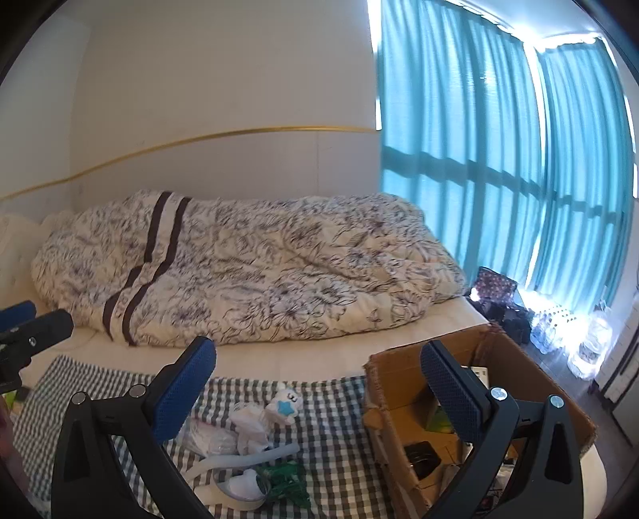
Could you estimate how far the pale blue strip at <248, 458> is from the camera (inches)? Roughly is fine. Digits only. 10
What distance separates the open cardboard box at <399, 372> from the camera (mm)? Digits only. 317
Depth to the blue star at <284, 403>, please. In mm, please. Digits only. 345
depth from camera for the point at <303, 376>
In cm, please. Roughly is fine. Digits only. 46
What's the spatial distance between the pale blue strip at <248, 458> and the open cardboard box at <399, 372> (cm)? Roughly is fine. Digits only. 25
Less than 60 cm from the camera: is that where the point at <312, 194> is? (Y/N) N
